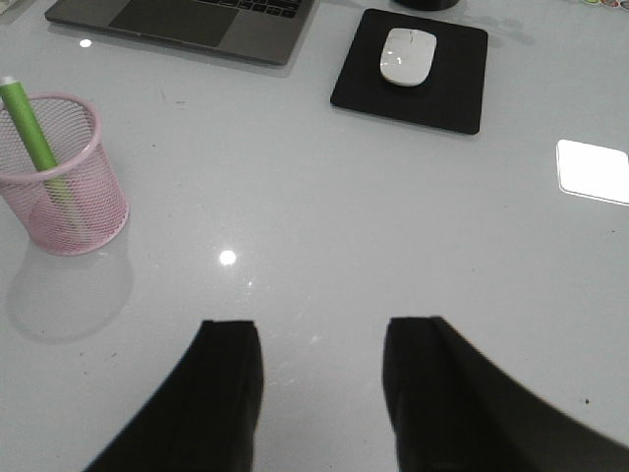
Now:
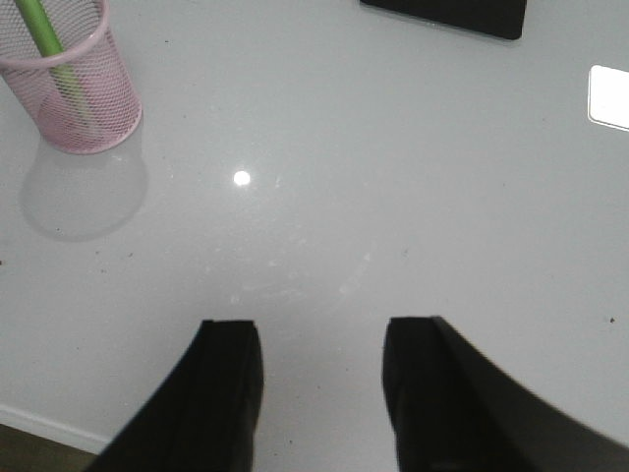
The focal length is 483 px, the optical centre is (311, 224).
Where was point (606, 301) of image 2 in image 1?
[583, 382]
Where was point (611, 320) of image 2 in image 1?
[586, 401]
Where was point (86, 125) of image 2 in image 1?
[75, 229]
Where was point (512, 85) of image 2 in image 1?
[475, 175]
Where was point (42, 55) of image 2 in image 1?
[37, 169]
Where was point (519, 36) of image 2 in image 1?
[478, 131]
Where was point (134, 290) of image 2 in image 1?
[116, 391]
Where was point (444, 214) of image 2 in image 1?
[420, 300]
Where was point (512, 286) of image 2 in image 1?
hidden
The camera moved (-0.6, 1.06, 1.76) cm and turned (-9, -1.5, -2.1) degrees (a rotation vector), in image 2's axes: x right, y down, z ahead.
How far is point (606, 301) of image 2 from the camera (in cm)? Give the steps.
Match in image 1: (583, 382)
Lens distortion: small
Corrected for the turn = (583, 382) rotated by (9, 1.5, 2.1) degrees = (584, 313)
Parallax in x = 584 − 606 = -22 px
Pixels from centre = 584 − 311 = 273 px
Depth = (focal length × move right − pixels from centre × move ahead) ÷ parallax = (483 × (-0.6) − 273 × 1.76) ÷ (-22) = (-289.8 − 480.48) ÷ (-22) = -770.28 ÷ (-22) = 35.0 cm
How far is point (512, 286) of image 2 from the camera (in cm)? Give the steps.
Match in image 1: hidden, so can't triangulate
Depth ≈ 35.0 cm
